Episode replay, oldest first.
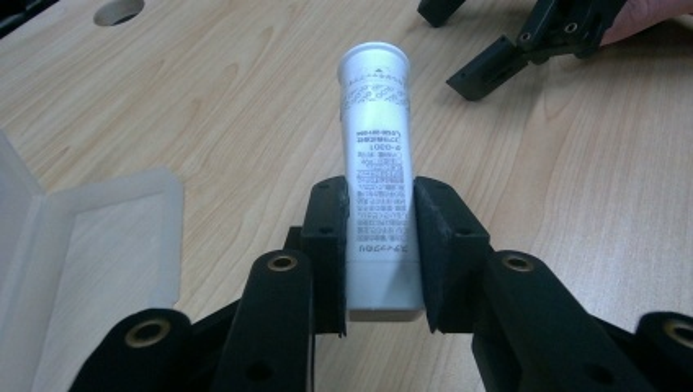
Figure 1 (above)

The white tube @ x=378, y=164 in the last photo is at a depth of 4 in.
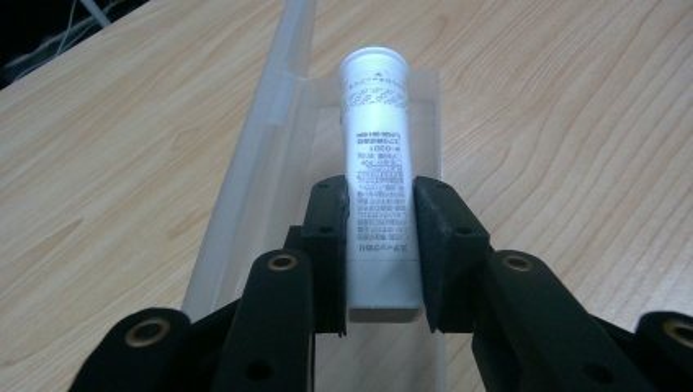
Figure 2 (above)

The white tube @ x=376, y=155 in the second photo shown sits 4 in from the camera.
